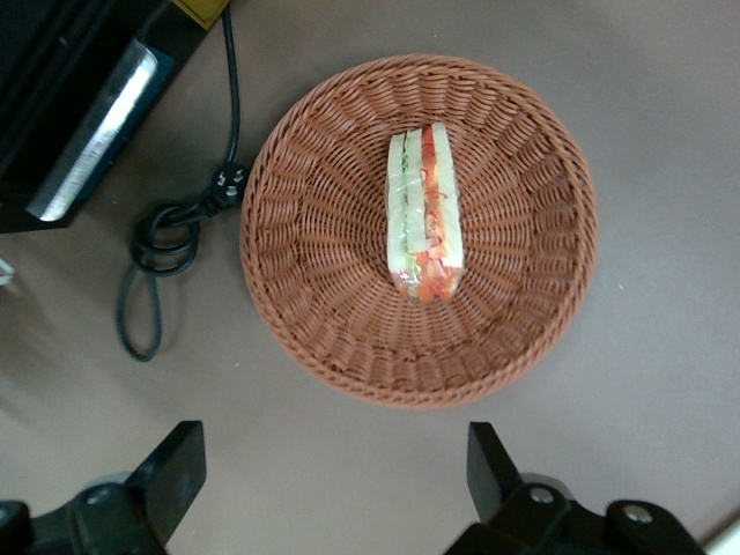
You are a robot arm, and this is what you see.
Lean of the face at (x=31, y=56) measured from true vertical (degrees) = 64°
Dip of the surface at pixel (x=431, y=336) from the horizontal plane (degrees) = 6°
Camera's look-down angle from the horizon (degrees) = 79°
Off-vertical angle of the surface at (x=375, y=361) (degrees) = 30°
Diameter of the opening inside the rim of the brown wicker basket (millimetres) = 271 millimeters
